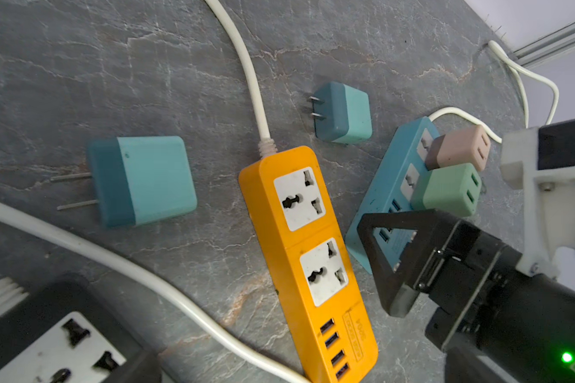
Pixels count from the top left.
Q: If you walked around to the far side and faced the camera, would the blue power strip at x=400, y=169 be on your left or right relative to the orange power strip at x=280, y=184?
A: Left.
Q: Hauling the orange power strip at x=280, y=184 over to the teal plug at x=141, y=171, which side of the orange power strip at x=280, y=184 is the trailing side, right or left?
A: Right.
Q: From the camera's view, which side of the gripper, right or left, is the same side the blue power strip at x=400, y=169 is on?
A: Right.
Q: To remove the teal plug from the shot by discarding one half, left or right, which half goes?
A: Left.
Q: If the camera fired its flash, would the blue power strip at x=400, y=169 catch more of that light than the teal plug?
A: No.
